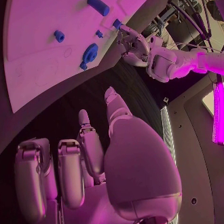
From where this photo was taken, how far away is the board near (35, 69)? 13.2 cm
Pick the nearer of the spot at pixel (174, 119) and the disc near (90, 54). the disc near (90, 54)
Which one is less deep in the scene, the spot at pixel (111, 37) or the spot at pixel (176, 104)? the spot at pixel (111, 37)
